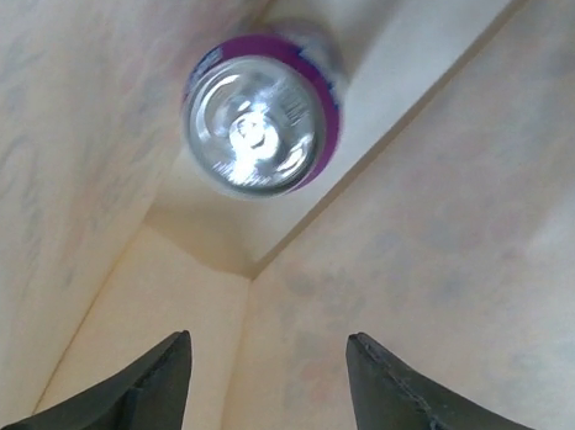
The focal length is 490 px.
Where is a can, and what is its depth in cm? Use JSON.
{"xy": [264, 93], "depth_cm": 17.7}
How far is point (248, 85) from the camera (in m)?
0.177
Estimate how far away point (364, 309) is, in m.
0.237
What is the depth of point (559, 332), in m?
0.152
